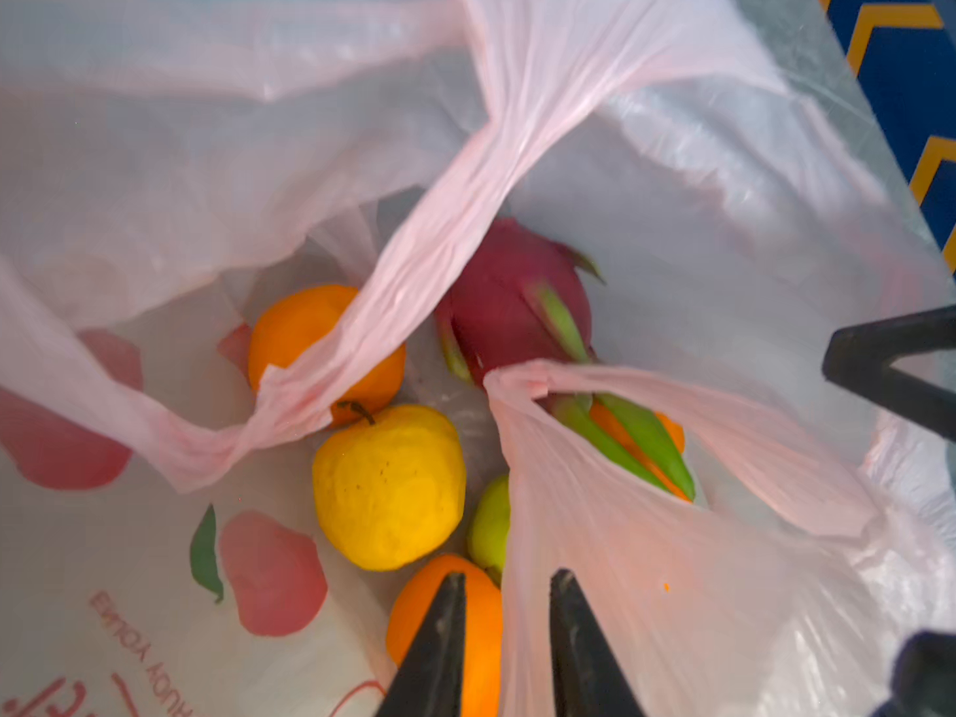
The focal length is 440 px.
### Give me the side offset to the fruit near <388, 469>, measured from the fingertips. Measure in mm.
Should be 53 millimeters left.

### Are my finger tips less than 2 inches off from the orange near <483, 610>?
No

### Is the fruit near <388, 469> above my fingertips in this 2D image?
Yes.

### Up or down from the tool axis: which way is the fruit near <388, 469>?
Shift down.

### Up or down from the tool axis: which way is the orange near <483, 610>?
Move the gripper down.

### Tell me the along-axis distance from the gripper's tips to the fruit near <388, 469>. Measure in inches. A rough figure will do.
Approximately 4 inches.

